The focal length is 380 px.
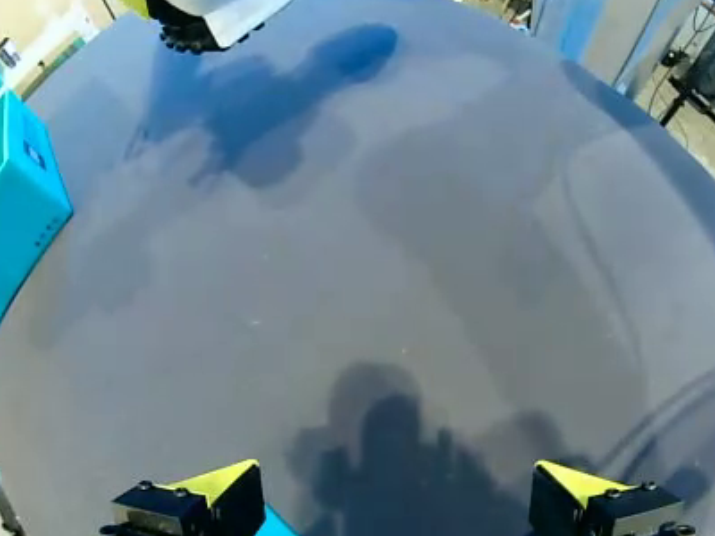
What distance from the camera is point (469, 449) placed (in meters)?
0.26

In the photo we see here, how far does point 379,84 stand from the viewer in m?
0.42

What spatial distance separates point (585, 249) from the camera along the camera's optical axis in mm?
311

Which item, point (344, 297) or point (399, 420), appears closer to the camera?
point (399, 420)

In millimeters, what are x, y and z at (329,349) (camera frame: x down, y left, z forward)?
(65, 23, 298)

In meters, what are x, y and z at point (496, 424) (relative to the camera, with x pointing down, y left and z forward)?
(0.120, -0.107, 0.261)

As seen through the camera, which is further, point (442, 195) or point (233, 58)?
point (233, 58)

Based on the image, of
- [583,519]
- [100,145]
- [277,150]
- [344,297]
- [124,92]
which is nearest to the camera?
[583,519]

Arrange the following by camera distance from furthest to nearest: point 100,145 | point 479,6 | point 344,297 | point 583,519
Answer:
point 479,6
point 100,145
point 344,297
point 583,519

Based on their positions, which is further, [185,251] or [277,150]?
[277,150]

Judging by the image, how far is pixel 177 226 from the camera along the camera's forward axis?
0.36 metres

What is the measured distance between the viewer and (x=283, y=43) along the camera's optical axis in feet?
1.57

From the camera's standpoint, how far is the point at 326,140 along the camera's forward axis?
38.6 cm

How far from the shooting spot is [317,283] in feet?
1.06

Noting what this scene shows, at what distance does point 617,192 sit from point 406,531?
15.40 inches

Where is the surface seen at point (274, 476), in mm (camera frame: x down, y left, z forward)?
(161, 70, 262)

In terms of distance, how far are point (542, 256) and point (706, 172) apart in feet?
1.10

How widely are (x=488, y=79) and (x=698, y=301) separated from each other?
13.95 inches

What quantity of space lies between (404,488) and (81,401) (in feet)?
1.11

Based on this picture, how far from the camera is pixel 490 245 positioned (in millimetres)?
320

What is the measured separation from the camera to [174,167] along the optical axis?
401 mm

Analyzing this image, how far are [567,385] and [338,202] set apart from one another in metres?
0.26

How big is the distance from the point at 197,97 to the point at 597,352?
1.825 feet
